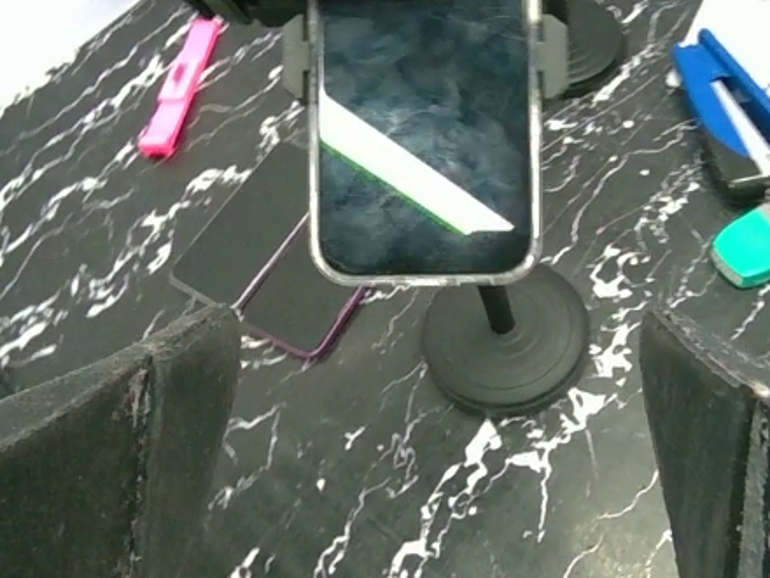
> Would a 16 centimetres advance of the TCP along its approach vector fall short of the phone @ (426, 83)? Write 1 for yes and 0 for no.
0
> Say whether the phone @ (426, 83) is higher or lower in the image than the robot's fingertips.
In the image, the phone @ (426, 83) appears higher than the robot's fingertips.
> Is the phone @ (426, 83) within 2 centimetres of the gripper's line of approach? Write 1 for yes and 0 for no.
0
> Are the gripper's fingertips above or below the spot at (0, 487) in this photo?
In the photo, the gripper's fingertips are above the spot at (0, 487).
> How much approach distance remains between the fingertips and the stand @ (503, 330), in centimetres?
Close to 18.5 centimetres.
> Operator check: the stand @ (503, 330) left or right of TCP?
Right, no doubt.
